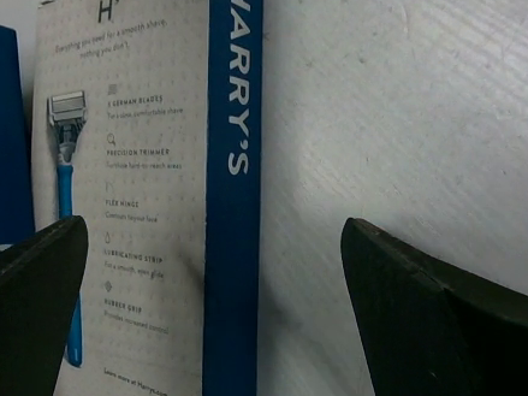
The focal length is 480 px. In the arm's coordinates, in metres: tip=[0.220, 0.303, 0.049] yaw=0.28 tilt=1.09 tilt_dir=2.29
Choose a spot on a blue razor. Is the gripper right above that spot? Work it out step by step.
Blue razor: at (65, 107)
Spot straight below the gripper: (276, 215)
Gap right in the picture ~ -0.085 m
Gap up in the picture ~ 0.046 m
Picture right, in the arm's axes = (cos(yaw), sin(yaw)) = (cos(0.28), sin(0.28)) = (0.961, 0.276)
Picture up, in the arm's axes = (-sin(yaw), cos(yaw)) = (-0.276, 0.961)
Move = gap right * picture right + gap up * picture up = -0.085 * (0.961, 0.276) + 0.046 * (-0.276, 0.961) = (-0.094, 0.021) m
Goal = tip + move = (0.220, 0.303) + (-0.094, 0.021) = (0.126, 0.324) m
Length of the move = sqrt((-0.094)**2 + 0.021**2) = 0.096 m
Lined up (within 0.02 m)? 0.096 >= 0.02, so no
